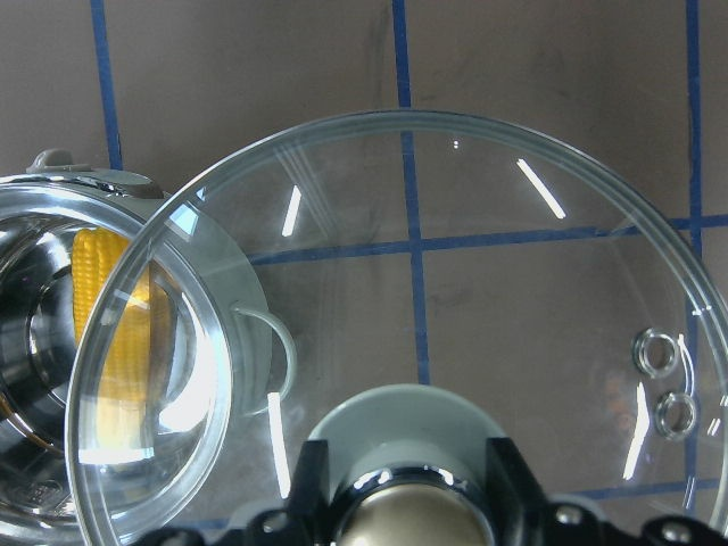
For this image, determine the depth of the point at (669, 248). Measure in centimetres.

Approx. 19.5cm

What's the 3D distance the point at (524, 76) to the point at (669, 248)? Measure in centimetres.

Approx. 27.6cm

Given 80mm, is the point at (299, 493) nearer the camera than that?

No

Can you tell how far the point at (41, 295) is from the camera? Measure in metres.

Approx. 0.407m

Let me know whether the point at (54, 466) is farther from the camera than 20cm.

Yes

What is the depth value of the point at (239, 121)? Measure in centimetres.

Approx. 43.2cm

